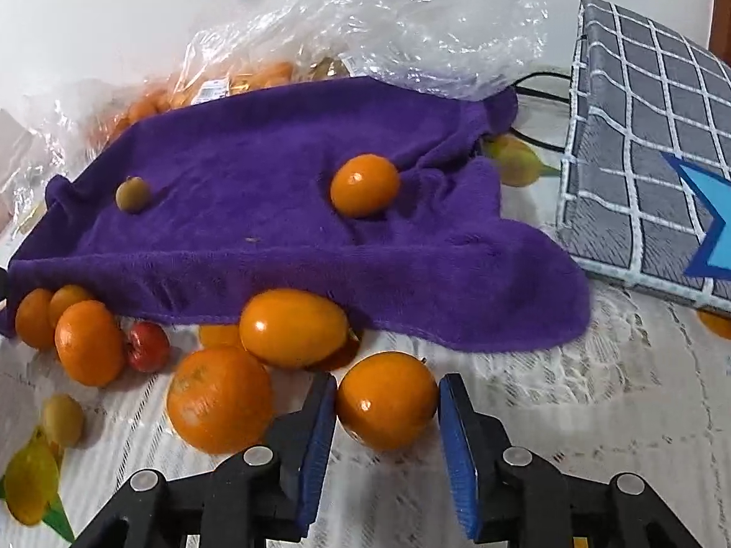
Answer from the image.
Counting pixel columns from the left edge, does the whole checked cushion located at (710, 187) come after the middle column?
yes
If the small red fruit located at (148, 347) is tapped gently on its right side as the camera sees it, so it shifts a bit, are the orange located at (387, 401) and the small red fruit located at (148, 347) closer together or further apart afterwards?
further apart
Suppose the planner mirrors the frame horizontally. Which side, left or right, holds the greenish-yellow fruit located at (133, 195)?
right
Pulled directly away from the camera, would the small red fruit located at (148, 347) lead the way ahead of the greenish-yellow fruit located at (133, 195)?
no
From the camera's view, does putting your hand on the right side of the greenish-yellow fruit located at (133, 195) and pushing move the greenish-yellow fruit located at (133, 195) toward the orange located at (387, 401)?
no
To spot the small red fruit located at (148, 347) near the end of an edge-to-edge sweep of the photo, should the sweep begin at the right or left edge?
right
